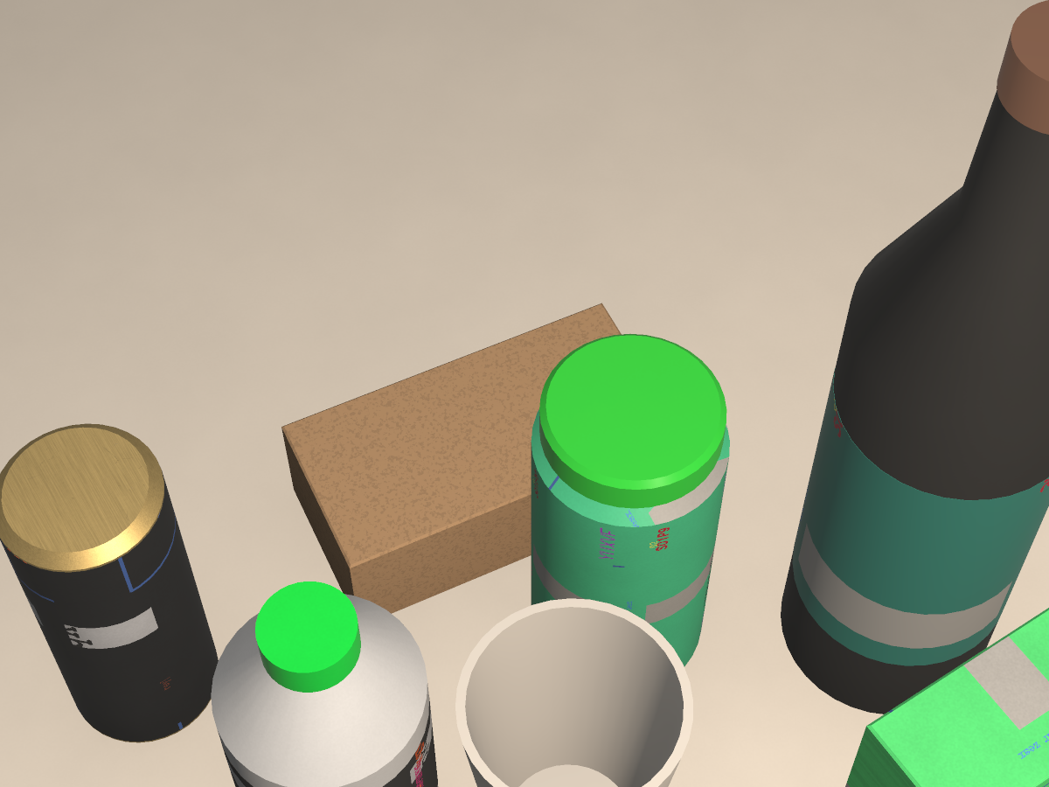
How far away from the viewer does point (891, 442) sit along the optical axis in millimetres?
557

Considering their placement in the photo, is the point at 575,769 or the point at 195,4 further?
the point at 195,4

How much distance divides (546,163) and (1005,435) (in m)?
0.345

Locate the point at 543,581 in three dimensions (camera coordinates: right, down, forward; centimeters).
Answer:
(0.6, 6.4, 64.9)

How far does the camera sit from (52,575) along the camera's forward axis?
57.8 centimetres

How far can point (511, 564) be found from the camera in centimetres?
72.4

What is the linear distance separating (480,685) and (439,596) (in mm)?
120

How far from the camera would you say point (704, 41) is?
0.878 m

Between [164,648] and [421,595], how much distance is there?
0.112 meters

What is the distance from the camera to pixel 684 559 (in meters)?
0.615

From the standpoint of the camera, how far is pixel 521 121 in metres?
0.850

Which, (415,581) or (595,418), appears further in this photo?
(415,581)

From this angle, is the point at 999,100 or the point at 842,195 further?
the point at 842,195

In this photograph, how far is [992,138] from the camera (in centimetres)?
48.3

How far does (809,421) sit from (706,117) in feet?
0.544

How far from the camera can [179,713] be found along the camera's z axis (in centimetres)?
67.1

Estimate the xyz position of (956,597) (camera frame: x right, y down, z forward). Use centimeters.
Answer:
(14.0, 6.6, 61.6)
